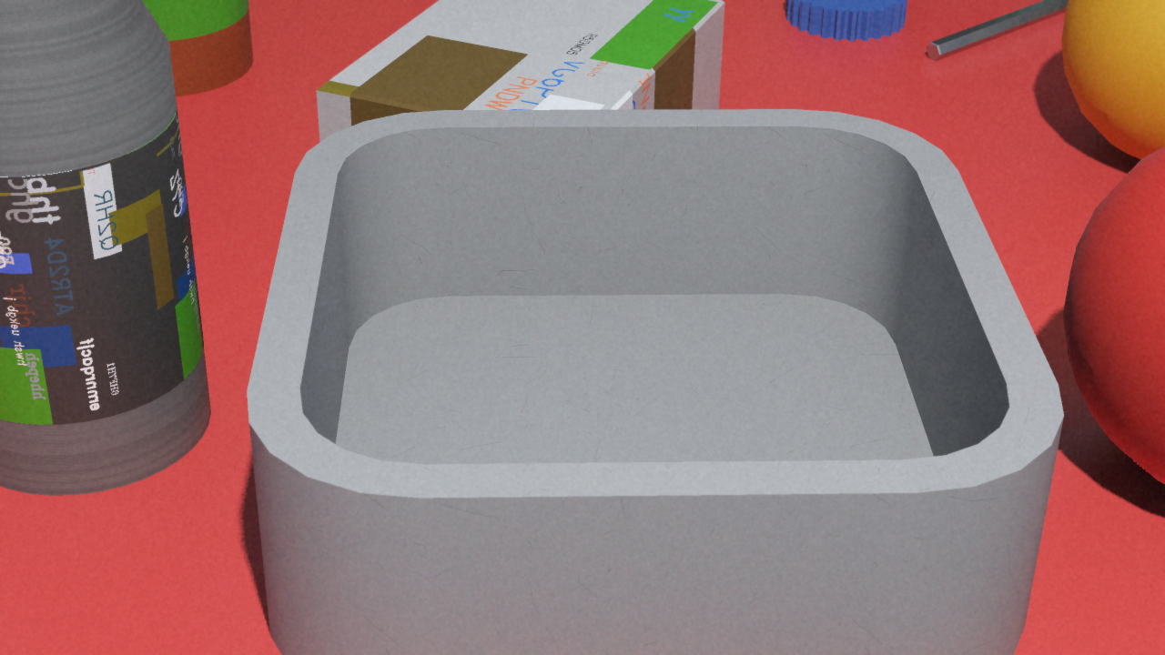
Looking through the camera, the tray at (644,355) is about 350 millimeters away.
The additional distance from the camera to pixel (387,318), beyond pixel (647,609), is 100 millimeters.
Of pixel (533,267) and pixel (173,391), the more distant from the viewpoint is pixel (533,267).
Looking at pixel (426,394) and pixel (226,30), what sits nearer the lens is pixel (426,394).
The z-distance from the camera to pixel (656,452) is 322 millimeters.
